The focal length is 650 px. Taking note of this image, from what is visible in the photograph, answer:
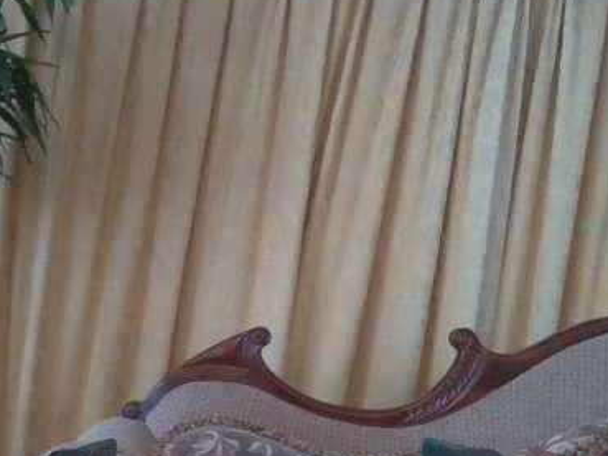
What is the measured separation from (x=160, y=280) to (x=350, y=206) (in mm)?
727

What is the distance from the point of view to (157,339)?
7.461ft

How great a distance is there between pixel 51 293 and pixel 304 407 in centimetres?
108.4

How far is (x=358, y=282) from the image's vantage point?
2320 mm

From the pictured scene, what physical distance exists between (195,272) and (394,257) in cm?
71.2

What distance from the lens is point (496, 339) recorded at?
2.334 m

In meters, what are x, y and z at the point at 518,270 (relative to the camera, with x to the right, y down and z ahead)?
(0.751, 0.158, 2.377)

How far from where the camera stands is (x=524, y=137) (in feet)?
7.943

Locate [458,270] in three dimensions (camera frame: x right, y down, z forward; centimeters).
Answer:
(53.2, 15.4, 231.5)

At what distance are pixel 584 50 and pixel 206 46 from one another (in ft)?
4.339

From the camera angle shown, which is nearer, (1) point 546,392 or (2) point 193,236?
(1) point 546,392

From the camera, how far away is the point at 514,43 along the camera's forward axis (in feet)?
7.920

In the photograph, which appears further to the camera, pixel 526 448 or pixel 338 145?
pixel 338 145

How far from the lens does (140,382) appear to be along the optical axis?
88.81 inches

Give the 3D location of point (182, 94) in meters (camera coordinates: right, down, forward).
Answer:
(-0.441, -0.475, 2.363)

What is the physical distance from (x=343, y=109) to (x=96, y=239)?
3.281 feet

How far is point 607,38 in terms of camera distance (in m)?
2.469

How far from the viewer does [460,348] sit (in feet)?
5.927

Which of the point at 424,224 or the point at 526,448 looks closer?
the point at 526,448

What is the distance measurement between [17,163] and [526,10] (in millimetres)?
1882

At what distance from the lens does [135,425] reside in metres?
1.643
